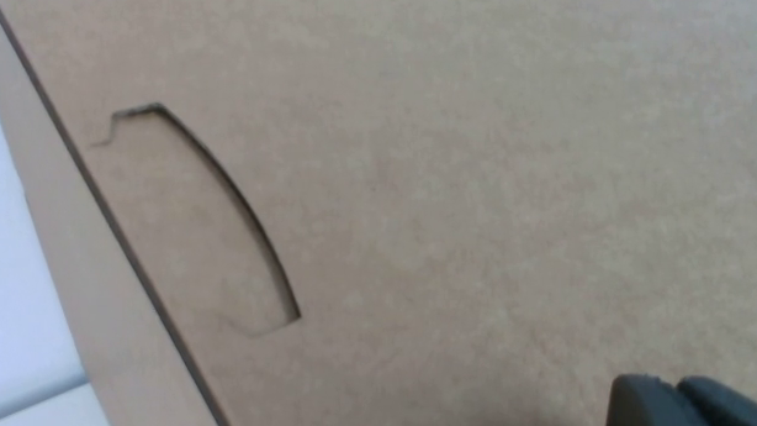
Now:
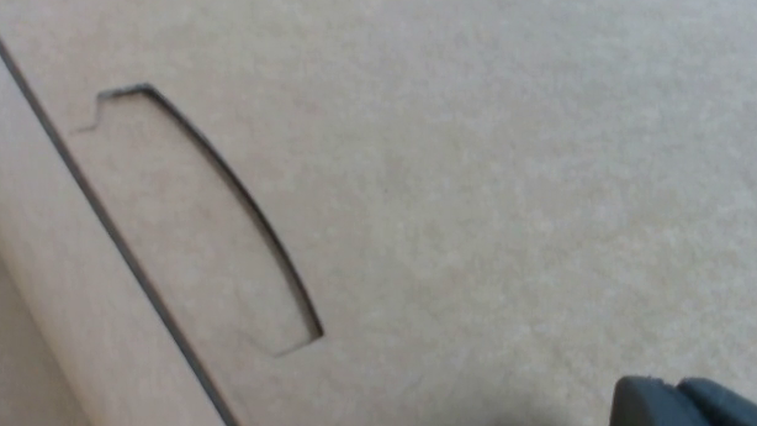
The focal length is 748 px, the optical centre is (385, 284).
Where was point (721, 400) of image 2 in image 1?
on the gripper
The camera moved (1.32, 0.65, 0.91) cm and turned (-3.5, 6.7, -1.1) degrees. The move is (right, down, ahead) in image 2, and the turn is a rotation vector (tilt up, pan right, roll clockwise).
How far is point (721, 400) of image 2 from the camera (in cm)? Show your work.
In image 1: it moves with the camera, so can't triangulate
Depth ≈ 10.5 cm
